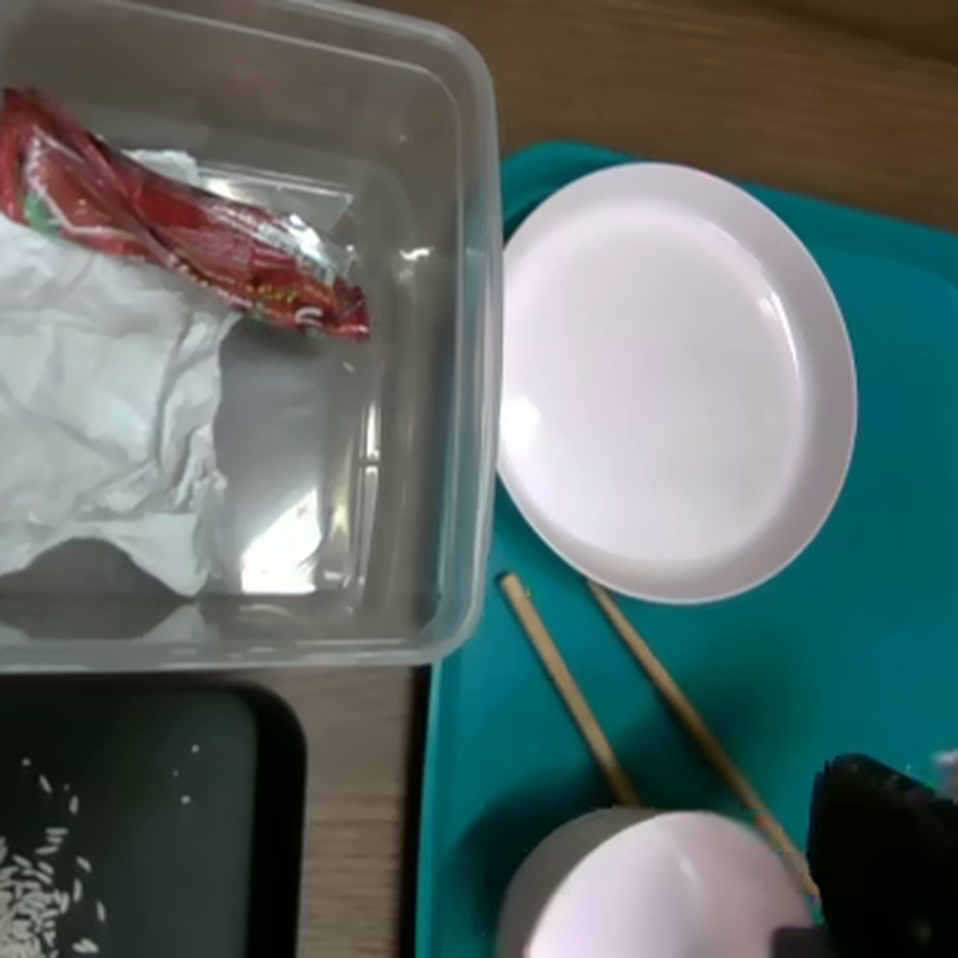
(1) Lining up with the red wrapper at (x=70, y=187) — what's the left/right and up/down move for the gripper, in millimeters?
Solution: left by 109; up by 35
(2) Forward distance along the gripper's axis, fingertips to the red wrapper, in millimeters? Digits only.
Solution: 225
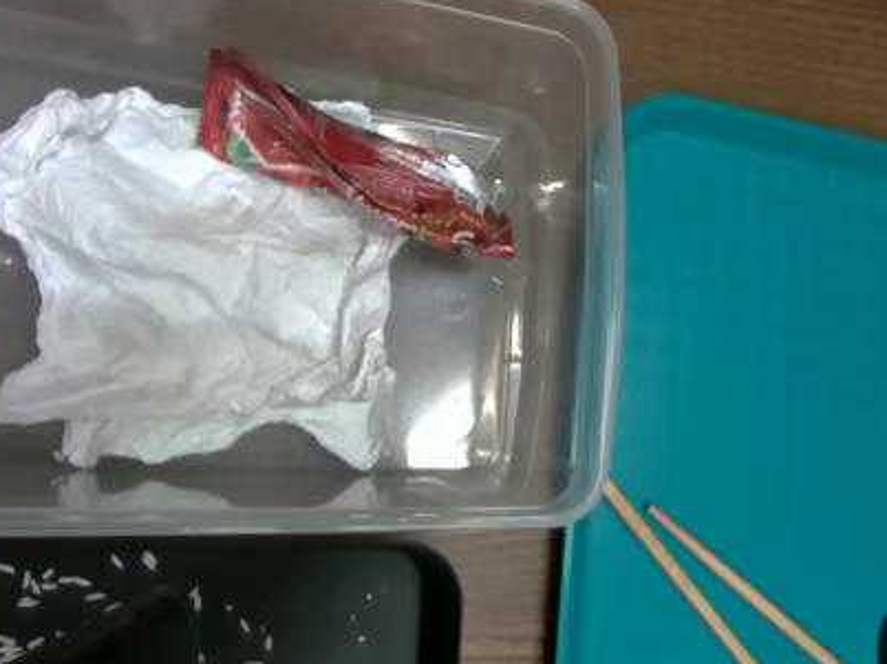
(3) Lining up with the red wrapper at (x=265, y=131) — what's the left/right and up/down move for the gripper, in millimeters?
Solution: left by 109; up by 35
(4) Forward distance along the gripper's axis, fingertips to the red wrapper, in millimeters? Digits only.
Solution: 225
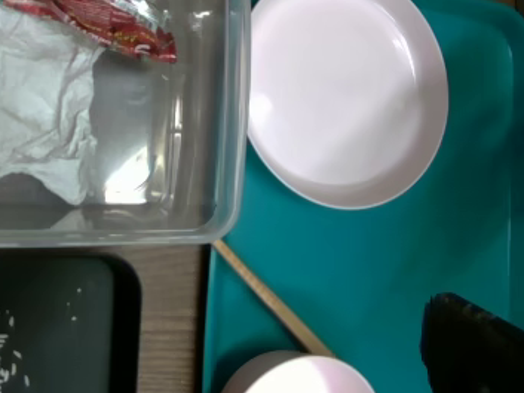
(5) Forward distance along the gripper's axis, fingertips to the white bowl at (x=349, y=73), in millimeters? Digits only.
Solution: 301
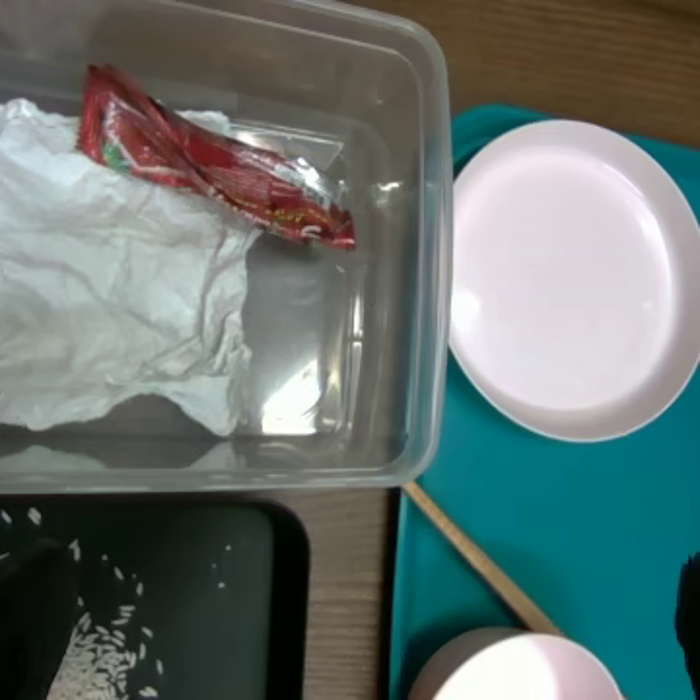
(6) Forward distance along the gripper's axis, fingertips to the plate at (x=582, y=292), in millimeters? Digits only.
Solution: 290
